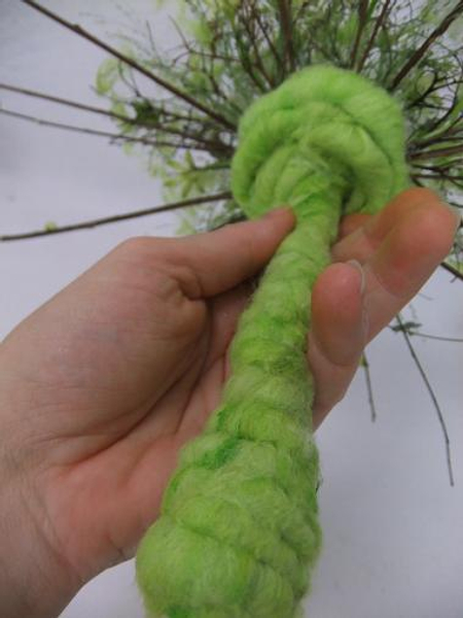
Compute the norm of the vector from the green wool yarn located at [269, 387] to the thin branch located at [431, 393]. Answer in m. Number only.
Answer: 0.173
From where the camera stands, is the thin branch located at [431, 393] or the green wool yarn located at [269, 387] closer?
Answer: green wool yarn
